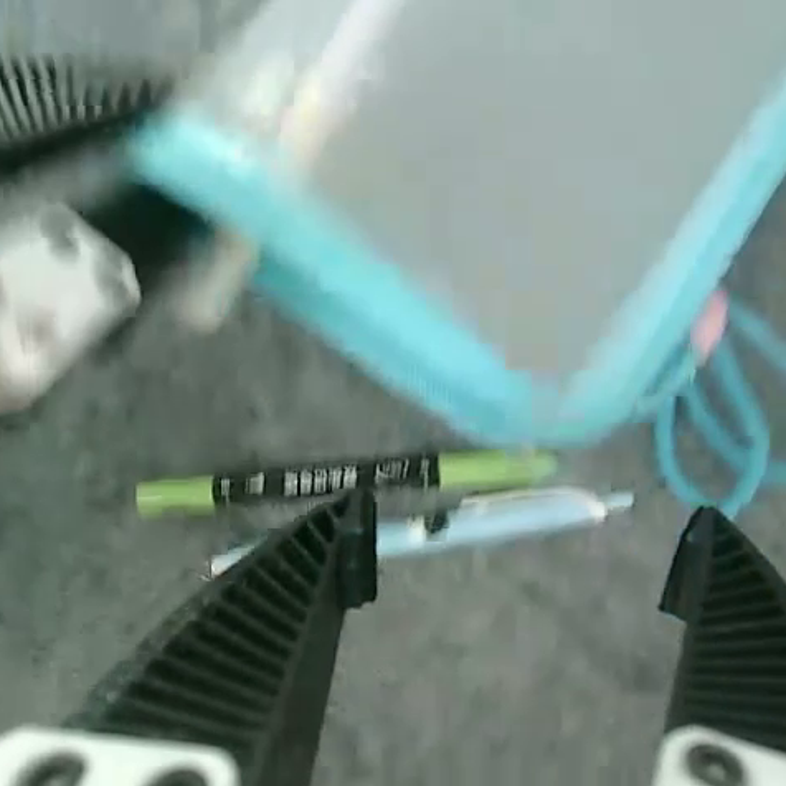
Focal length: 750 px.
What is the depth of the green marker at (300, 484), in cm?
25.9
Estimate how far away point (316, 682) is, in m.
0.10
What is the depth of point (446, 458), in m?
0.26
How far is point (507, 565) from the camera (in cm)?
27.0
